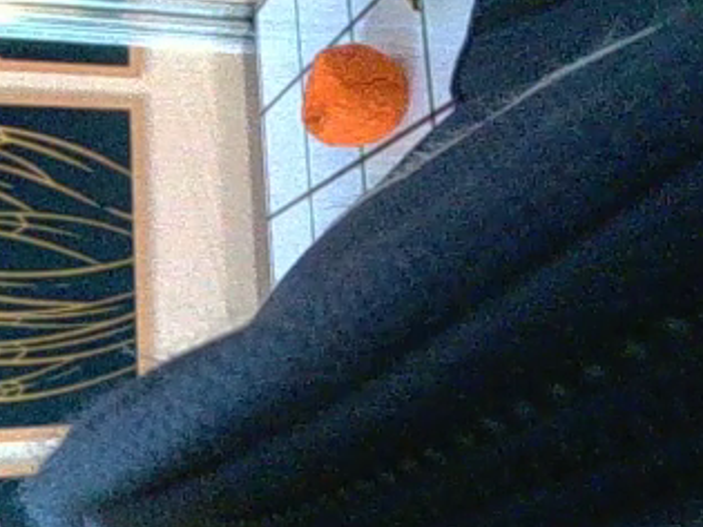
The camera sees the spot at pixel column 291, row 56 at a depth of 749 mm.
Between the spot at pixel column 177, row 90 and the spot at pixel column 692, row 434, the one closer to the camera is the spot at pixel column 692, row 434.
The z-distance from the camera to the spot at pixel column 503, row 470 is 75 mm.
